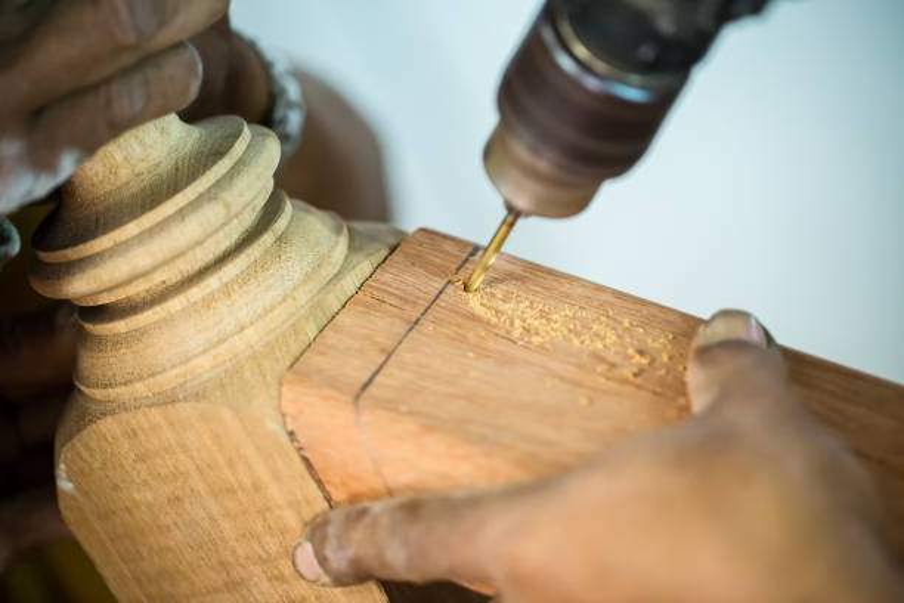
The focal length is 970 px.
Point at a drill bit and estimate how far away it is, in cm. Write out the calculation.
Position in the image: (492, 250)
Endpoints: (467, 291), (514, 212)
Apparent span = √((514 - 467)² + (291 - 212)²) = 92 px
Actual span ≈ 2.5 cm
Depth = focal length · actual span / apparent span = 970 · 2.5 / 92 = 26.4 cm
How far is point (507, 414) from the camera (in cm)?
23.1
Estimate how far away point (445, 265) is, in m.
0.277
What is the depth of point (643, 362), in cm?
24.9
